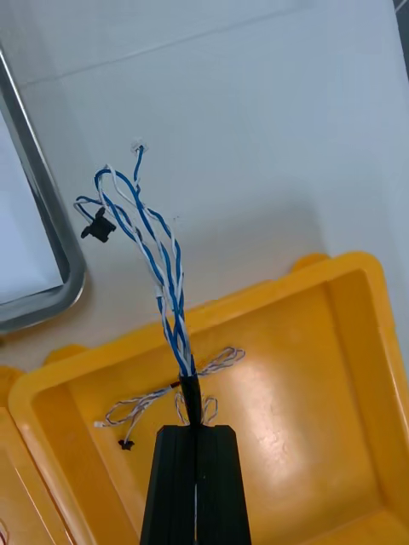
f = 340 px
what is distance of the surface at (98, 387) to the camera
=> 0.313 meters
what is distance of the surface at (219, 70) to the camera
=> 0.290 meters
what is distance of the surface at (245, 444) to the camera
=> 0.345 meters
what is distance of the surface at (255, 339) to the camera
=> 0.331 meters
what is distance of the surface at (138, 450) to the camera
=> 0.328 meters
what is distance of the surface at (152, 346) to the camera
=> 0.250 meters
